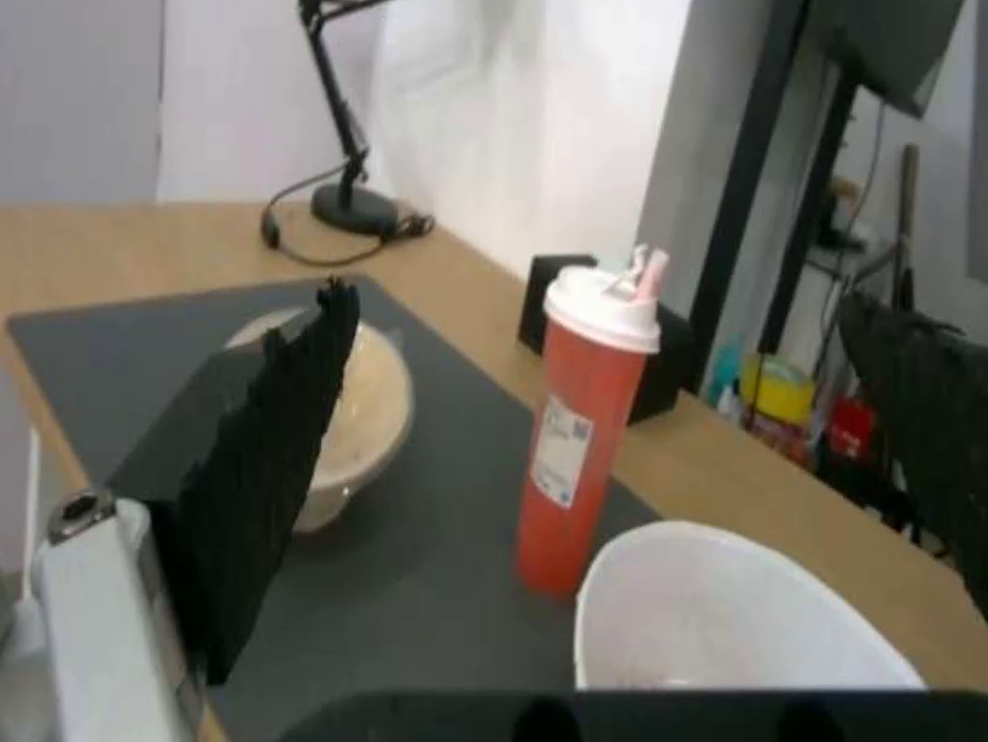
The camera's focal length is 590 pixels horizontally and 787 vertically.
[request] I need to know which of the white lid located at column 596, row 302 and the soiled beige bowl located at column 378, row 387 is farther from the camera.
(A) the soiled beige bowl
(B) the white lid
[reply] (A)
